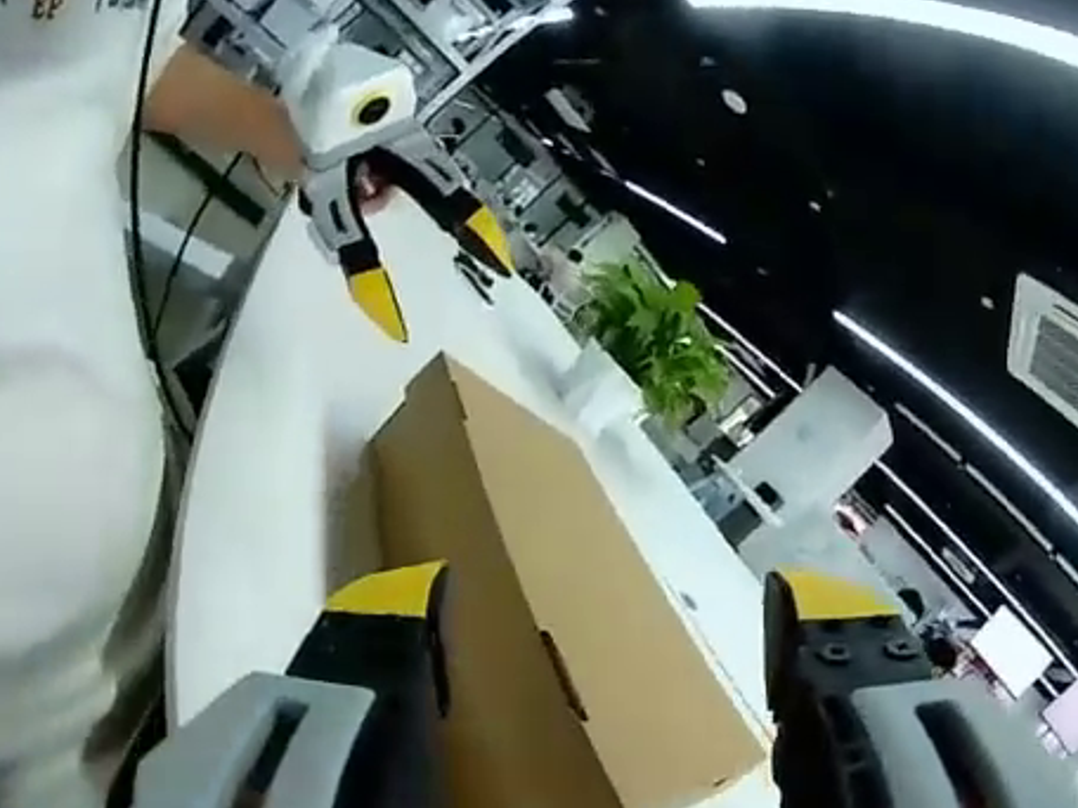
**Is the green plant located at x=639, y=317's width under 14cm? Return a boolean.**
False

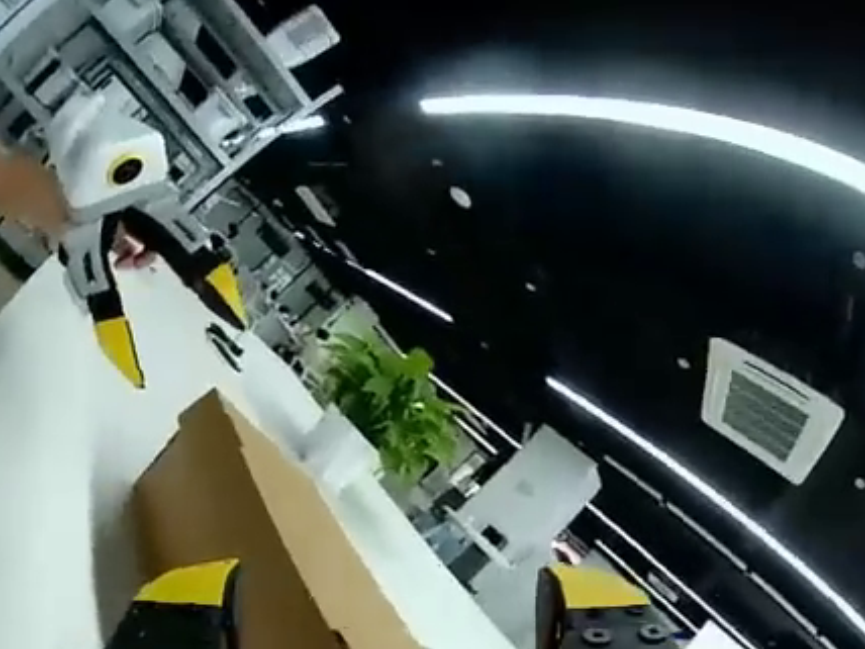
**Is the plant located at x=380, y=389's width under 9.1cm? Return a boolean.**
False

